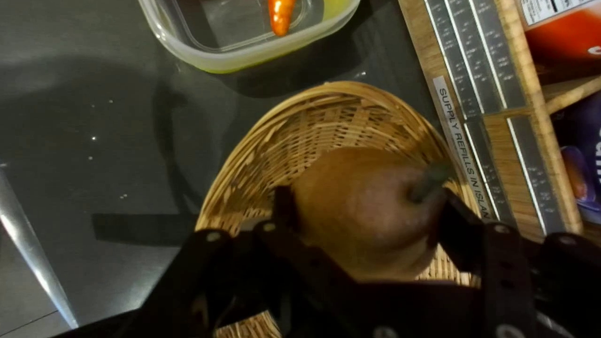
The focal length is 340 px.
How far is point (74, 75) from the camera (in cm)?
20.8
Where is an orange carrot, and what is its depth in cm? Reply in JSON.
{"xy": [280, 22], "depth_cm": 21.1}
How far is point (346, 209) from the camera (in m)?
0.124
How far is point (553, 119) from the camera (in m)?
0.193
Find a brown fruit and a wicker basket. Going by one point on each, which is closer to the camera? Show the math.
Brown fruit: at (372, 229), depth ≈ 12.0 cm
Wicker basket: at (343, 114), depth ≈ 19.1 cm
Depths: 12.0 < 19.1
Closer to the camera: brown fruit
